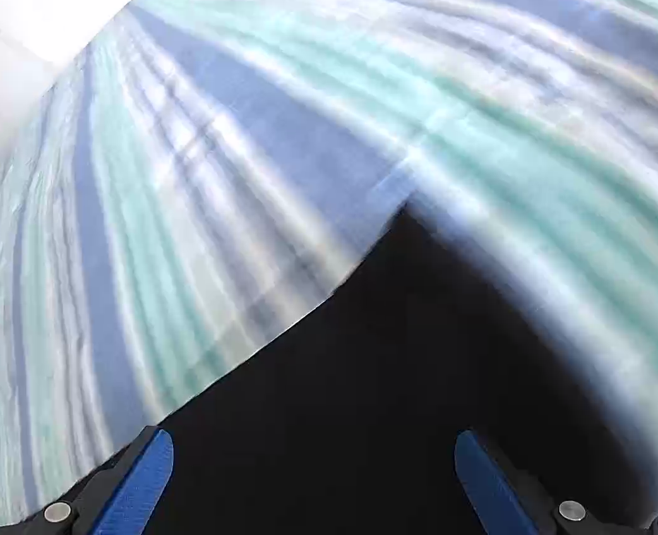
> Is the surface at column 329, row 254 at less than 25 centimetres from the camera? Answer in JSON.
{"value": true}
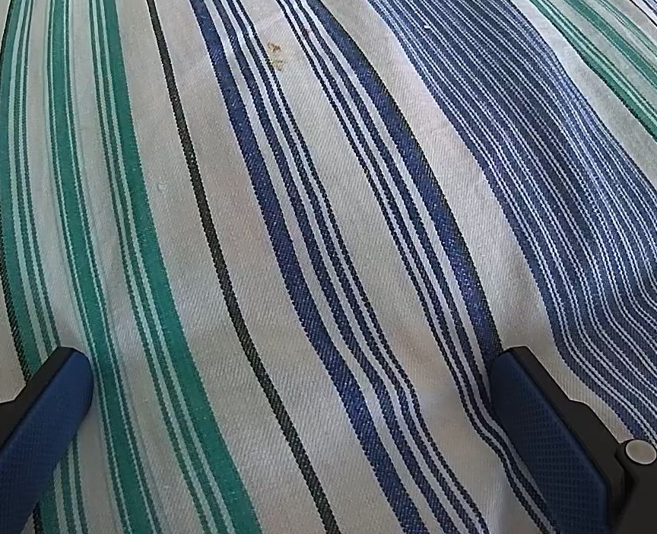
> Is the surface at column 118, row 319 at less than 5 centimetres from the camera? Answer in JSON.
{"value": false}
